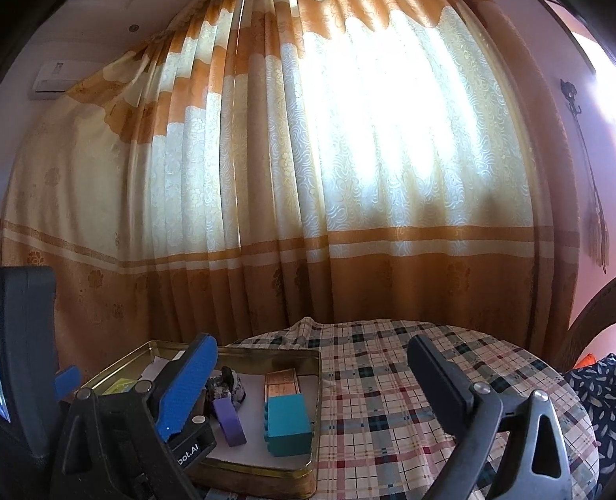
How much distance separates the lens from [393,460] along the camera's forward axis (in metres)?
0.145

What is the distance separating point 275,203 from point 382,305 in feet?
1.318

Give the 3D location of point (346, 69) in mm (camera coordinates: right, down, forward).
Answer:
(107, -526, 554)

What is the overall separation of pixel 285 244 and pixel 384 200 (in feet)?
0.967

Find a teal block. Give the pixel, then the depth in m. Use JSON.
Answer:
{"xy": [289, 422], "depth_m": 0.175}

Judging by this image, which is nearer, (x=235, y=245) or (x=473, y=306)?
(x=473, y=306)

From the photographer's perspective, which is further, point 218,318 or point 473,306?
point 218,318

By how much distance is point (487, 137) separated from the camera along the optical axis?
0.434 meters

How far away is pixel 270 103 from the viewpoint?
659mm

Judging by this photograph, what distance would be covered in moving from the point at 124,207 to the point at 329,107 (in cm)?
106.5

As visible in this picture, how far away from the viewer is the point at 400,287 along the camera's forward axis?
51.9 centimetres

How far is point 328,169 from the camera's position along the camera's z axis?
1.944 feet

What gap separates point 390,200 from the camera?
513mm

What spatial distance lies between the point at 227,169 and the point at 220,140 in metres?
0.113

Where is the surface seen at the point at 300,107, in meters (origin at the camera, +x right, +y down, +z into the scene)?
(-0.022, -0.408, 0.608)

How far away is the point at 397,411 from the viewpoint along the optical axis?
0.701 ft

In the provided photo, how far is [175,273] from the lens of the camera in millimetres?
979

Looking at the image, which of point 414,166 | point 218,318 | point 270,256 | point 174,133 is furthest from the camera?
point 174,133
